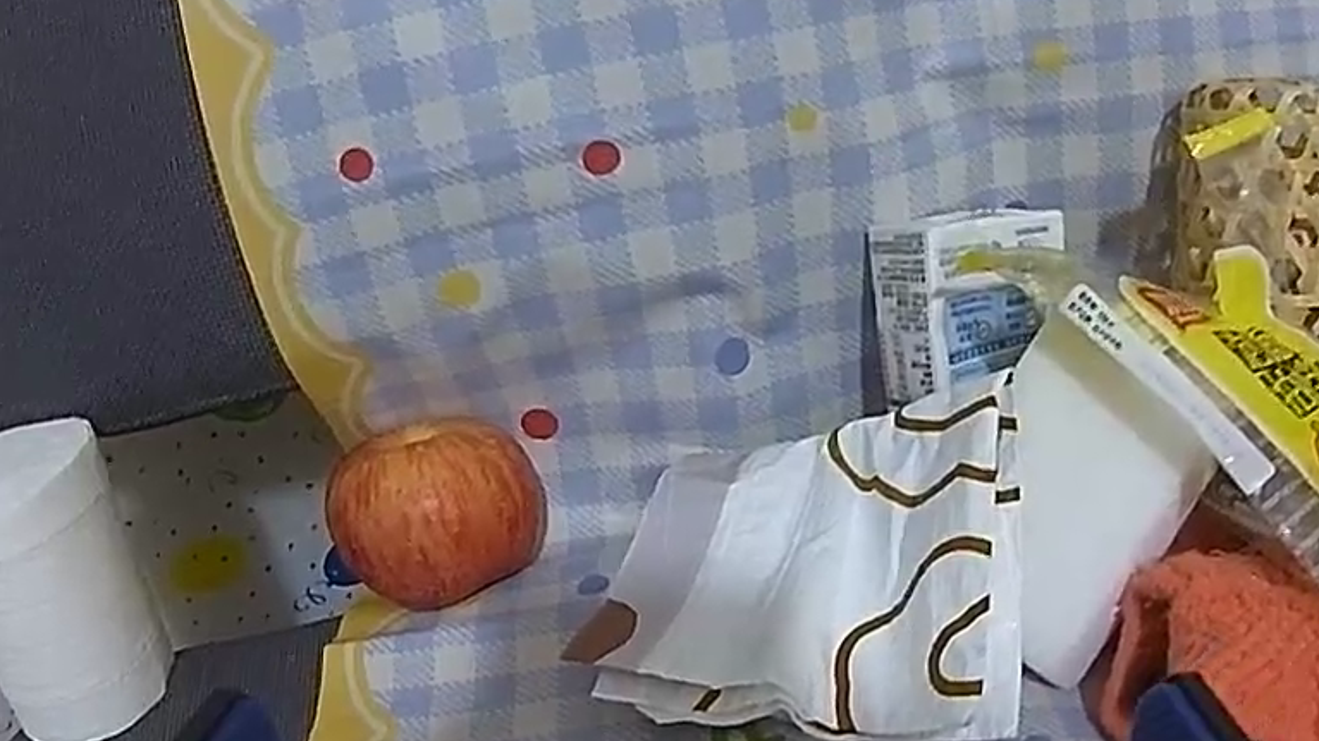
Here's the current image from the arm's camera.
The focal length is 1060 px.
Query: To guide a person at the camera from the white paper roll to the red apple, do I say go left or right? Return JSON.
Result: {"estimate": "right"}
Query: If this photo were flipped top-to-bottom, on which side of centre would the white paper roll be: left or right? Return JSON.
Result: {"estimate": "left"}
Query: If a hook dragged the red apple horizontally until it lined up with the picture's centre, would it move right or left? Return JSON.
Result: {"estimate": "right"}
